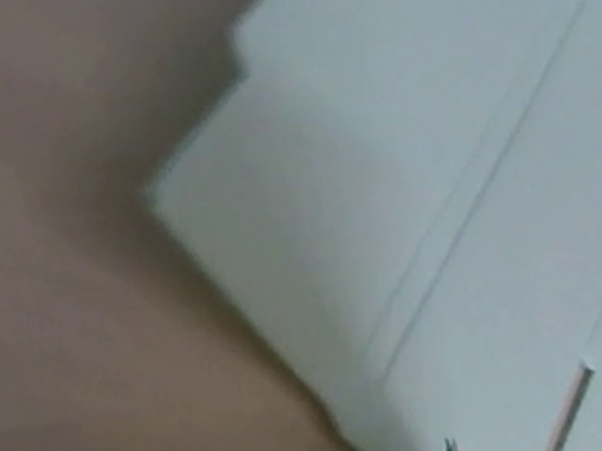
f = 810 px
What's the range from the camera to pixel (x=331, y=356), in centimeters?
9.8
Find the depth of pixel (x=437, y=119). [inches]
4.3
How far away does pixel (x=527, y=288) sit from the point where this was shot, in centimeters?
12.2
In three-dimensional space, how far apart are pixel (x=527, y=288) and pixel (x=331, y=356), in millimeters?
40
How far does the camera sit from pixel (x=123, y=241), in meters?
0.083
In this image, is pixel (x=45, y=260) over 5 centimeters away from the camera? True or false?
true
